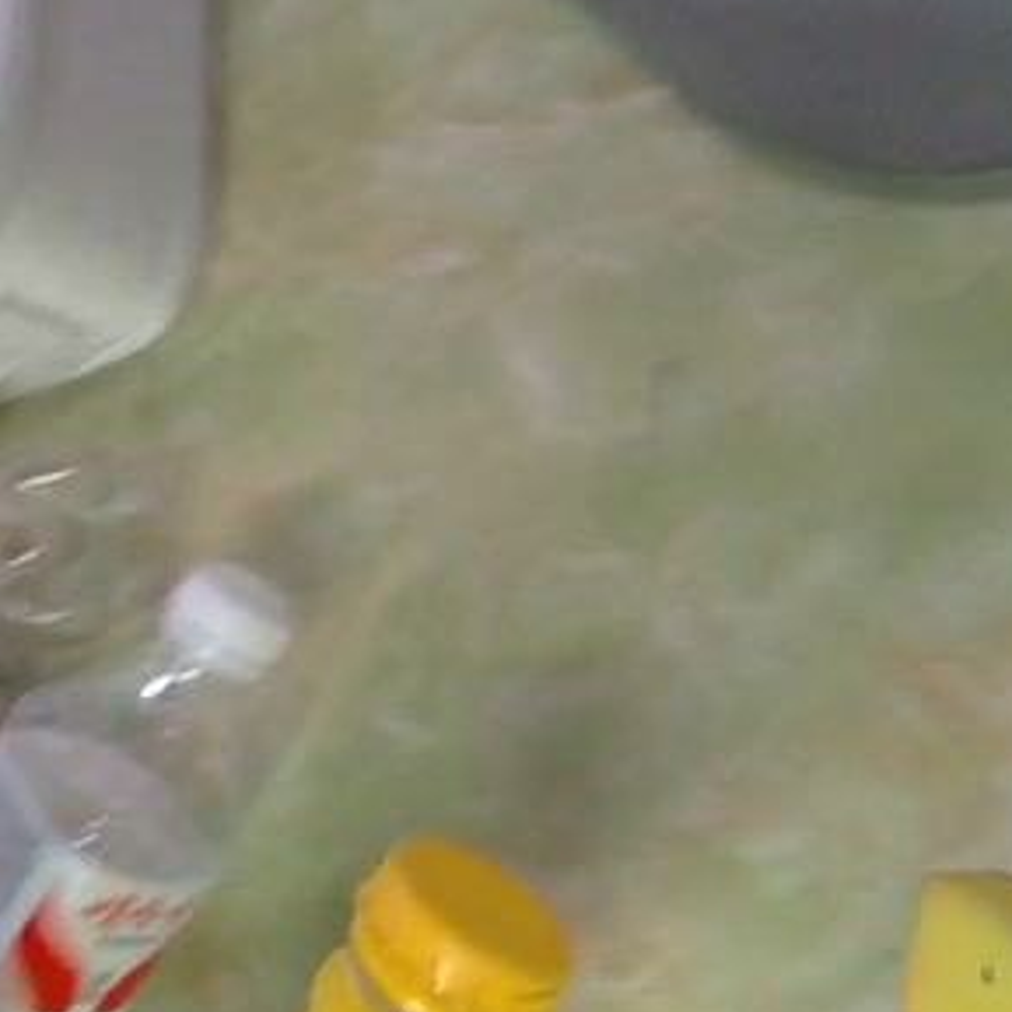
**Question:** When the white cap at x=229, y=618 is spotted before the white bottle at x=71, y=856 during a straight side-to-side glance across the photo, toward which side, left or right, is the glance moving? Answer in JSON.
**Answer:** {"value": "left"}

**Question:** If the white bottle at x=71, y=856 started tipping sideways toward the white cap at x=229, y=618, which side of the white bottle at x=71, y=856, right or left as the camera sees it, would need a brace? Answer in JSON.
**Answer:** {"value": "right"}

